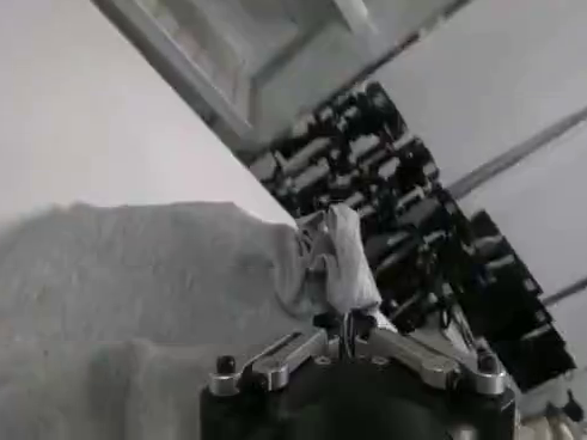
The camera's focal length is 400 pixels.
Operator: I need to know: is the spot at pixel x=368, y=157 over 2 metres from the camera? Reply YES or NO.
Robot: NO
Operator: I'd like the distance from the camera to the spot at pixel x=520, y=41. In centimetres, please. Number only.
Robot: 153.8
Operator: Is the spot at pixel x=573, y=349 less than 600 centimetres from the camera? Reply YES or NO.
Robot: YES
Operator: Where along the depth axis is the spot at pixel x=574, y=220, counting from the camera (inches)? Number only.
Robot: 85.6
